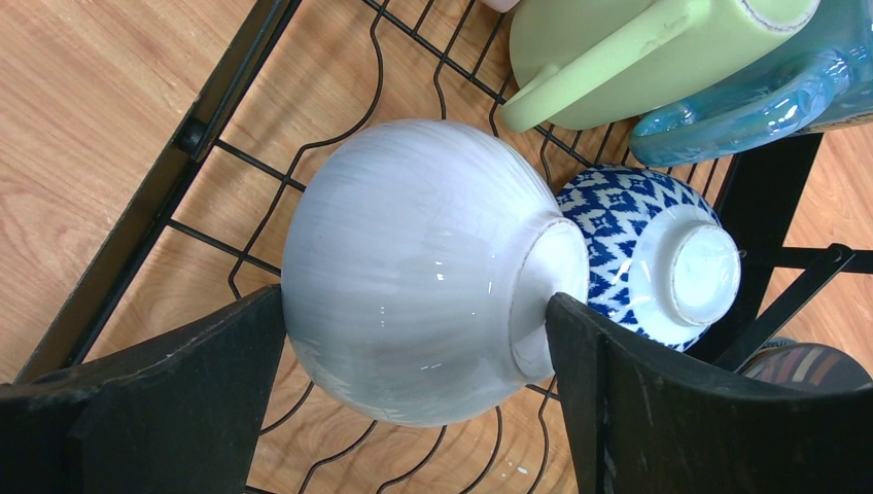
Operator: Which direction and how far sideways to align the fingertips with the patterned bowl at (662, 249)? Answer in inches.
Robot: 4.4 in to the right or so.
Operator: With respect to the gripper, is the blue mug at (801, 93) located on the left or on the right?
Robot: From what I can see, right.
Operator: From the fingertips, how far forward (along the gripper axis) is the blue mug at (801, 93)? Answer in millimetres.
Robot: About 72 mm.
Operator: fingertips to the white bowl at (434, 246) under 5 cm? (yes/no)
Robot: Yes.
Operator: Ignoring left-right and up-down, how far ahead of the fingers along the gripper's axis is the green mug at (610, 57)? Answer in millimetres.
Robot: 71 mm.
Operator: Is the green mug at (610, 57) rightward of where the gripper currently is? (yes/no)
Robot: Yes.
